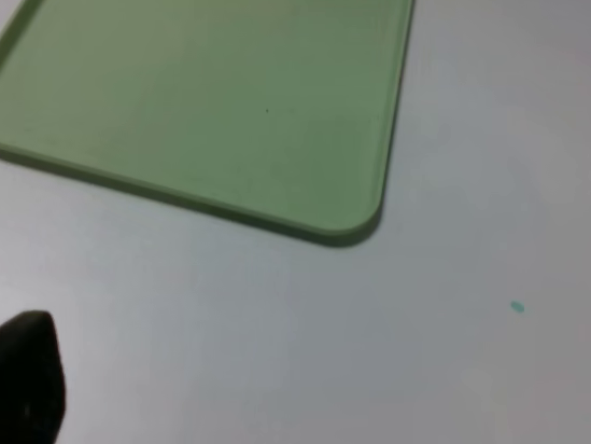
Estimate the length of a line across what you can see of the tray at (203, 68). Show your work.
True span ≈ 26.1 cm
Edges: (7, 25), (398, 89)
Apparent span = √((398 - 7)² + (89 - 25)²) = 396 px
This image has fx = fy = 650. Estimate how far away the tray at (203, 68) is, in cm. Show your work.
Distance = focal length × true span / apparent span = 650 × 26.1 / 396 = 42.8 cm
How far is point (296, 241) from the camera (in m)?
0.382
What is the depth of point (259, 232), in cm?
38.1
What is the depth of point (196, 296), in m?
0.355
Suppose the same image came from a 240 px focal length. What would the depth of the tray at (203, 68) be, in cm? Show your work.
Distance = focal length × true span / apparent span = 240 × 26.1 / 396 = 15.8 cm
